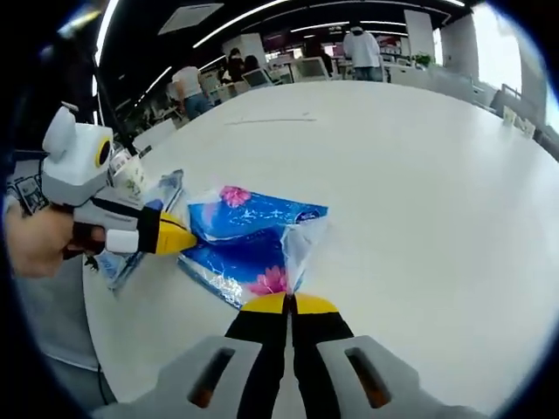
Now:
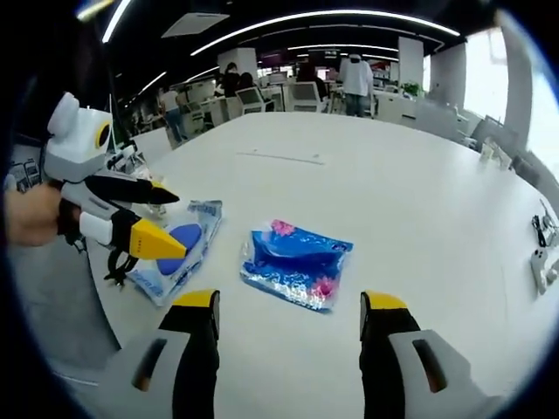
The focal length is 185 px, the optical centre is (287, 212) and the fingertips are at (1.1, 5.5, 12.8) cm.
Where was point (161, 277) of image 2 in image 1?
[121, 258]
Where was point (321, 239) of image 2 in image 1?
[285, 205]
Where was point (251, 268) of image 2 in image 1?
[189, 250]
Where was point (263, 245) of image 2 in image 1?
[197, 225]
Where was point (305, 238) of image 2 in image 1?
[257, 209]
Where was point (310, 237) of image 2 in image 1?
[268, 206]
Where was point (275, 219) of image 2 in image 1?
[226, 185]
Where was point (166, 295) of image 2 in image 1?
[117, 276]
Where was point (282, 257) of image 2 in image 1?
[217, 241]
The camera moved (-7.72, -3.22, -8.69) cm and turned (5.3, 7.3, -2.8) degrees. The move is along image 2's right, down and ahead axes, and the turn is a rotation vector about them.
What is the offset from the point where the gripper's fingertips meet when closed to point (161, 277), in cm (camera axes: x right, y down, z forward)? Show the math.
Same point in image 1: (121, 258)
Lens distortion: too large to triangulate
Depth by eye ~ 23.5 cm
Right of the camera ~ -20.5 cm
Down from the camera ~ 10.5 cm
Offset = (right, down, depth) - fingertips = (-20.5, 10.5, 23.5) - (1.1, 5.5, 12.8) = (-21.6, 5.0, 10.7) cm
Is that point where the fingertips would close? no
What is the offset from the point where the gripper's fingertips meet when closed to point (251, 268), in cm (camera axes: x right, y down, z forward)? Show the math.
Same point in image 1: (189, 250)
Lens distortion: too large to triangulate
Depth by eye ~ 24.1 cm
Right of the camera ~ -4.8 cm
Down from the camera ~ 7.6 cm
Offset = (right, down, depth) - fingertips = (-4.8, 7.6, 24.1) - (1.1, 5.5, 12.8) = (-5.9, 2.1, 11.3) cm
Is that point where the fingertips would close? no
